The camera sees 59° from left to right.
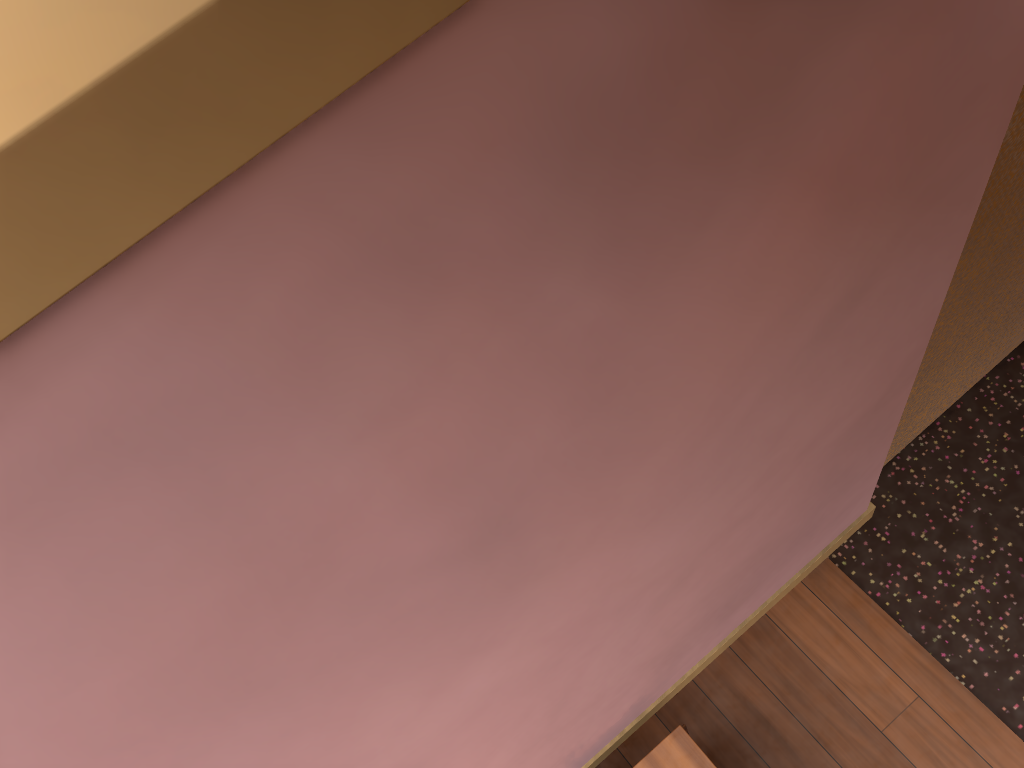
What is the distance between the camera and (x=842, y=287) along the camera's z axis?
832mm

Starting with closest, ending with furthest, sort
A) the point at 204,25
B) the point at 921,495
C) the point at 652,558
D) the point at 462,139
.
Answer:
the point at 204,25 < the point at 462,139 < the point at 652,558 < the point at 921,495

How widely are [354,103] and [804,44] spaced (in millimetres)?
301

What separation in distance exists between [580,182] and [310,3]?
20.1cm

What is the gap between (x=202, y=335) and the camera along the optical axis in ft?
1.251

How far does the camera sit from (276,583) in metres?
0.550

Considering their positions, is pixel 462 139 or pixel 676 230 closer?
pixel 462 139

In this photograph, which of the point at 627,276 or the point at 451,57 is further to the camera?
the point at 627,276

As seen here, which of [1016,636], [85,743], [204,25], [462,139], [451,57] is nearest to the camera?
[204,25]

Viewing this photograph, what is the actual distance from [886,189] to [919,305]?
0.333 metres

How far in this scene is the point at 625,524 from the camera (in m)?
0.888

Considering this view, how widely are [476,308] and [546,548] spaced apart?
0.360m

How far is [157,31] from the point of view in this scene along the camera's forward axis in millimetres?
283

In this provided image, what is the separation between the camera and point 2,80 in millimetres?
289

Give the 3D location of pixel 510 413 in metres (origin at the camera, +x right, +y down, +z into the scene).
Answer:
(-0.001, 0.019, 0.594)

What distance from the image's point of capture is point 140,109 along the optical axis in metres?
0.294

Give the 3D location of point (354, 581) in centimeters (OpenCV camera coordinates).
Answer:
(-10.7, 13.4, 61.2)

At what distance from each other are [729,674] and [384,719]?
4.984 feet

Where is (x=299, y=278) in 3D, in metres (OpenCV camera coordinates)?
(-0.093, -0.046, 0.395)

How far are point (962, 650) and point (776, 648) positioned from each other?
412 millimetres

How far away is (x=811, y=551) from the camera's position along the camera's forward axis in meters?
1.640

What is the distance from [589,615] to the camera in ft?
3.338

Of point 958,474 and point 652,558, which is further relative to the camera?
point 958,474
